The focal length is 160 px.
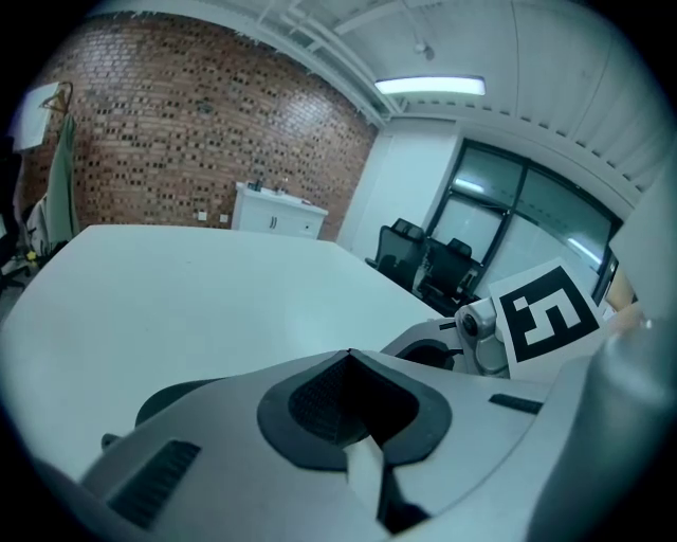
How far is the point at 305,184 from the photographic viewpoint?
1.967 metres

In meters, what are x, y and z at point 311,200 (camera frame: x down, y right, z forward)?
(-1.017, -0.480, 2.160)

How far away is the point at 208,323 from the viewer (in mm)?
149

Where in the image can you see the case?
(169, 397)

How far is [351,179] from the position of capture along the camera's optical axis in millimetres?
2406

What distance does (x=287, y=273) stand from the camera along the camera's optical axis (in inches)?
12.23

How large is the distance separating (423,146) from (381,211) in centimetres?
112.2

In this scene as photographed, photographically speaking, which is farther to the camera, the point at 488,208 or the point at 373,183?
the point at 373,183

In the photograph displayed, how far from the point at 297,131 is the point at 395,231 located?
5.377 ft

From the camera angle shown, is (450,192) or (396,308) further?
(450,192)

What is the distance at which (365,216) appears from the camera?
2.464 m

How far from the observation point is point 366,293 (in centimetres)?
36.5

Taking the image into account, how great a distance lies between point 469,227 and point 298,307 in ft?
7.840

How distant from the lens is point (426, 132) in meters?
1.693

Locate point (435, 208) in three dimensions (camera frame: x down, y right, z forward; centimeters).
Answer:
(-86.3, 122.1, 192.8)

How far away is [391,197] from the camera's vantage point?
7.055 feet

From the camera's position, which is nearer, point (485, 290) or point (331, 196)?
point (485, 290)

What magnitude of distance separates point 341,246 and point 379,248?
1404mm
